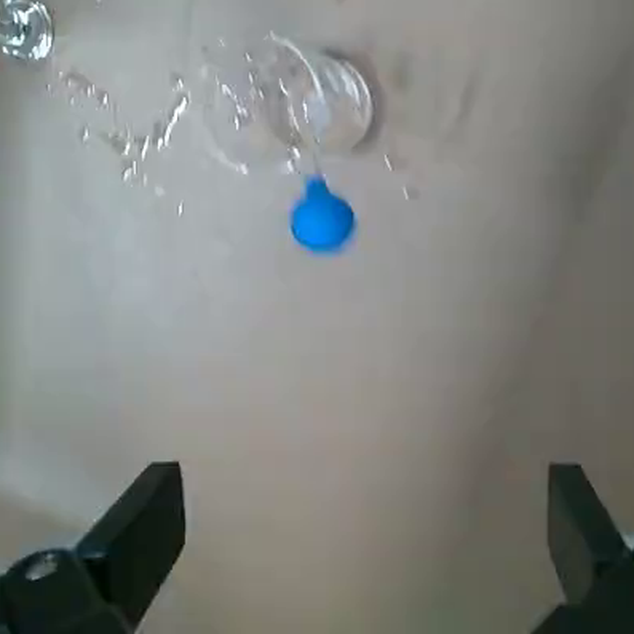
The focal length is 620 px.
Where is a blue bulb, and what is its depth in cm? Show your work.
Position in the image: (323, 217)
Edges: (295, 204), (352, 233)
Apparent size = sqrt((352 - 295)**2 + (233 - 204)**2) = 64 px
Actual size ~ 3.4 cm
Distance from the camera = focal length * actual size / apparent size = 620 * 3.4 / 64 = 32.9 cm
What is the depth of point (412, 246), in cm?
52.9
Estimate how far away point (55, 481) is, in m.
0.679
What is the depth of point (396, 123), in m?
0.510
